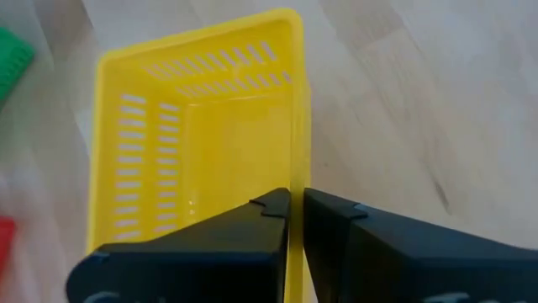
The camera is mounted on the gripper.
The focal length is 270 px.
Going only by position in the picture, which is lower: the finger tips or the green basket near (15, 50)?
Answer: The finger tips
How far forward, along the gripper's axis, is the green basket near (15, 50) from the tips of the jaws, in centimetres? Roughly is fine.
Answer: 17 centimetres
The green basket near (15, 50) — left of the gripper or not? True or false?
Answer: True
